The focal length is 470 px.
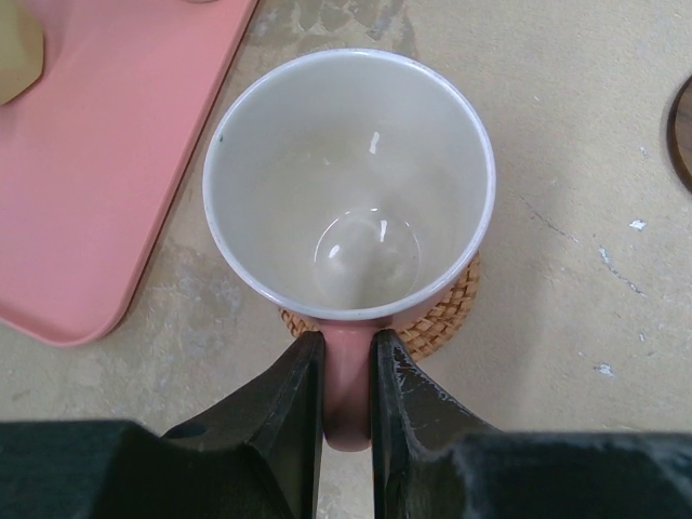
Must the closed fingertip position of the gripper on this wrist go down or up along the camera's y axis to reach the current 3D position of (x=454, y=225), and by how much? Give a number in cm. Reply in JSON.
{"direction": "up", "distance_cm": 3.7}

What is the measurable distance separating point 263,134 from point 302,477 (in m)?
0.100

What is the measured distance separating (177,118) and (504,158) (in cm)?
18.6

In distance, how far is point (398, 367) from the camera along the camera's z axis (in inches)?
4.20

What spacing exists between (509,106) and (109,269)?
0.236m

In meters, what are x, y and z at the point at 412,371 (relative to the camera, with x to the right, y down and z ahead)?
(0.015, 0.025, 0.105)

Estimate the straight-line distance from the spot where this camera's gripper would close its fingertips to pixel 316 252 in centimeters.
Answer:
4.7

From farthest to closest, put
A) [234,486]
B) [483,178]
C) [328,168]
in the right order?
[328,168], [483,178], [234,486]

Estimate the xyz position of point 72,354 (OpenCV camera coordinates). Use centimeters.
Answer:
(-15.3, 5.3, 26.9)

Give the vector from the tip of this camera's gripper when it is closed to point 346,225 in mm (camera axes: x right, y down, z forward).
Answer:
(-1, -40, 37)

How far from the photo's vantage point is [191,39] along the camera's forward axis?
0.284 meters

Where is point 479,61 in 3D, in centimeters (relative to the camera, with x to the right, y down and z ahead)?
(7.1, -10.6, 24.4)

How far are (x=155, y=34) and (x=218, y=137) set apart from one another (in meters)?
0.205

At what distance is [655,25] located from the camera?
0.227 metres

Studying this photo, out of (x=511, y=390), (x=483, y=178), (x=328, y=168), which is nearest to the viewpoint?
(x=483, y=178)

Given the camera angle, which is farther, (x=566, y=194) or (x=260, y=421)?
(x=566, y=194)

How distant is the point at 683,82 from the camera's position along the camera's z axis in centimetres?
21.9

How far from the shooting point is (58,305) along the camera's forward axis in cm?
27.3

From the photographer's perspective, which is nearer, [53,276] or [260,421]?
[260,421]

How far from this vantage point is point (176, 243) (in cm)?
26.6

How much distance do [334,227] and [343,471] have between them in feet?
0.404

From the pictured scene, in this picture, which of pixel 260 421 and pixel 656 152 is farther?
pixel 656 152

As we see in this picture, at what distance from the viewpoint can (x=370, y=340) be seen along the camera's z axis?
132 millimetres

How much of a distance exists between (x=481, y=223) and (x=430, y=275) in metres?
0.048

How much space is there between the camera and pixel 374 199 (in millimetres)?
181

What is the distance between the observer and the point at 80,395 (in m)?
0.264

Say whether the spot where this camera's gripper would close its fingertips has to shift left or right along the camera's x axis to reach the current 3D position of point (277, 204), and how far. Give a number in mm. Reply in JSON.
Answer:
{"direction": "left", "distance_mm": 25}
